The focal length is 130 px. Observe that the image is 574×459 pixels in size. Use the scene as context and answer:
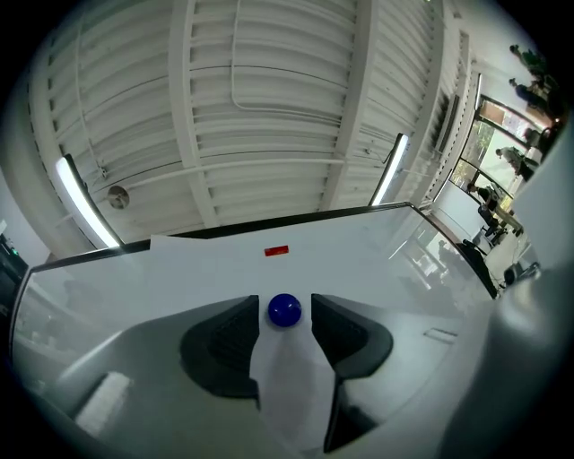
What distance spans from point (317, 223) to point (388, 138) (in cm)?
221.7

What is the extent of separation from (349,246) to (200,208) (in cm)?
129.0

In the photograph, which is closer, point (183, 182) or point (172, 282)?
point (172, 282)

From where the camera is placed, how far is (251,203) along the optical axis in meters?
1.491

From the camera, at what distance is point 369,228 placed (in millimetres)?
208

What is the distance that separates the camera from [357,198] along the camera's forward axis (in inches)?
79.38

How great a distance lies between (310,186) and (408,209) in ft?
4.585

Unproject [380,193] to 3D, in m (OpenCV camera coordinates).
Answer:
(1.235, -0.480, 1.541)

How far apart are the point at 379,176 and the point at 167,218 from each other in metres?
2.930

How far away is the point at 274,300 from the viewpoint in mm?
102

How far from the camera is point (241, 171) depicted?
1200 mm

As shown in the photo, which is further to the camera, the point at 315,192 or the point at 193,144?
the point at 315,192

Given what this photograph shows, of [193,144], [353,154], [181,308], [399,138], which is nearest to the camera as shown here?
[181,308]

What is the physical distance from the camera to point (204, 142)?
35.71 inches

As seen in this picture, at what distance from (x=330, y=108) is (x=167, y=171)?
162.1cm

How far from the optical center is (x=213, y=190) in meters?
1.224

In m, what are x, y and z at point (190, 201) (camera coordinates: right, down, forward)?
(-0.975, -0.288, 1.191)

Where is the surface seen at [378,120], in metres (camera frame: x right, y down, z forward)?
(1.114, -1.322, 1.180)

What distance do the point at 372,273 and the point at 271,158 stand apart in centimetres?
131.9

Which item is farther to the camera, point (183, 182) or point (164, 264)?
point (183, 182)

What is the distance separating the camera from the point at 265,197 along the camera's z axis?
1502mm

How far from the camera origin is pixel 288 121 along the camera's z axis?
3.331 feet

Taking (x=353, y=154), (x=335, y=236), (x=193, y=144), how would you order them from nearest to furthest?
(x=335, y=236), (x=193, y=144), (x=353, y=154)
